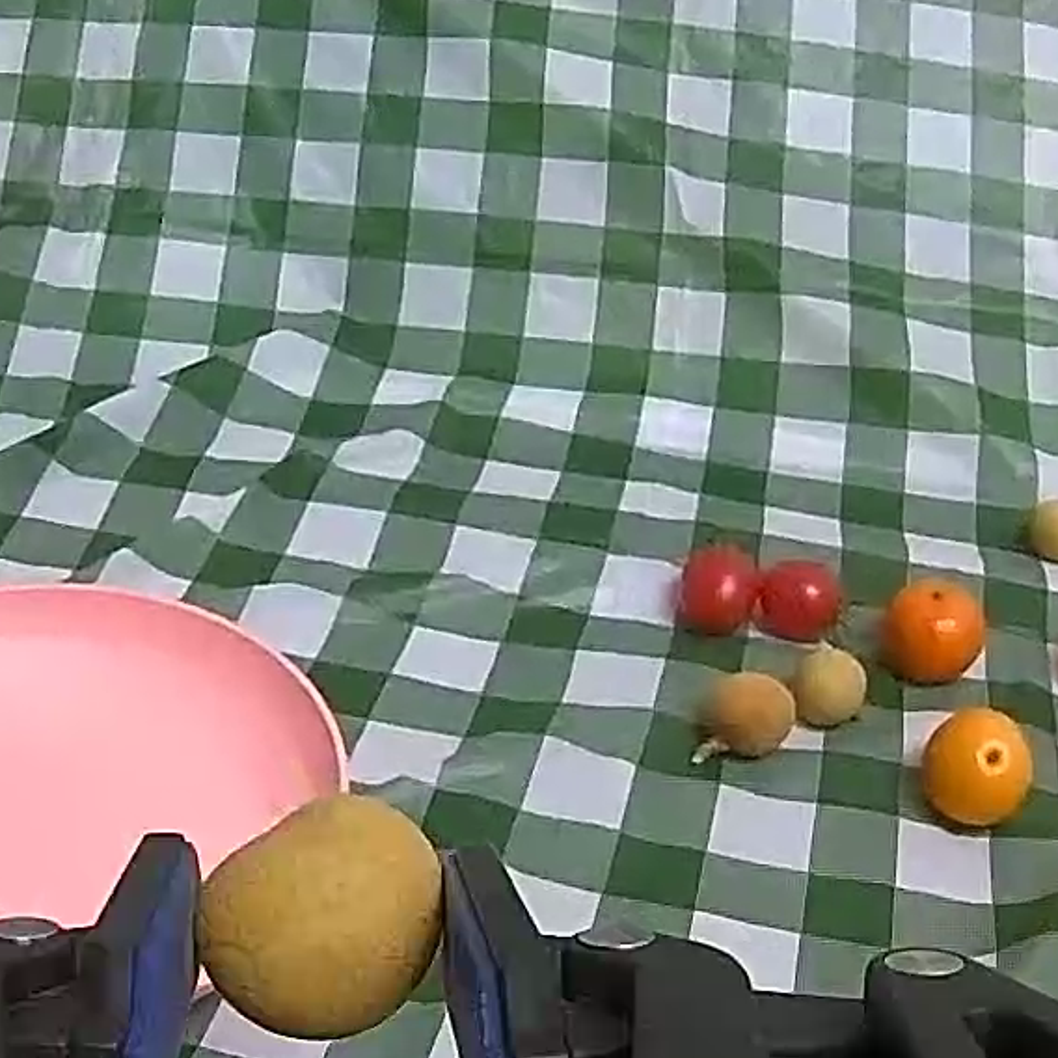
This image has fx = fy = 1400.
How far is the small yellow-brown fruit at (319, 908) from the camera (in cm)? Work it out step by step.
True span ≈ 2.3 cm
Endpoints: (267, 831), (392, 1016)
Apparent span = √((392 − 267)² + (1016 − 831)²) = 223 px
Depth = focal length × true span / apparent span = 1400 × 2.3 / 223 = 14.4 cm
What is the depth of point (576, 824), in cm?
42.9
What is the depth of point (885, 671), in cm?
48.6
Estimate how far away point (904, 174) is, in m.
0.623
